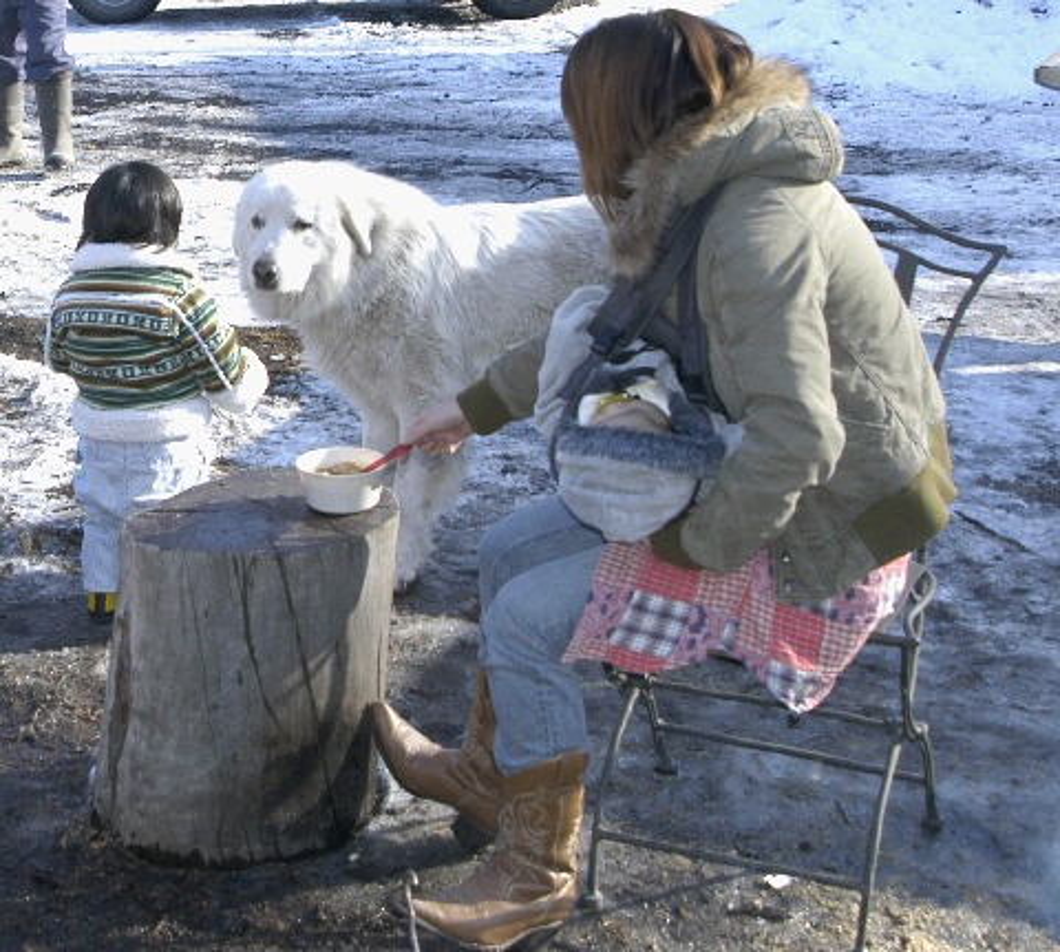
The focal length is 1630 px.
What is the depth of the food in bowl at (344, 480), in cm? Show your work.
Endpoints: (298, 479), (382, 479)
True size ~ 17.2 cm
Size in pixels = 382 - 298 = 84 px
Depth = focal length * true size / size in pixels = 1630 * 17.2 / 84 = 333.8 cm
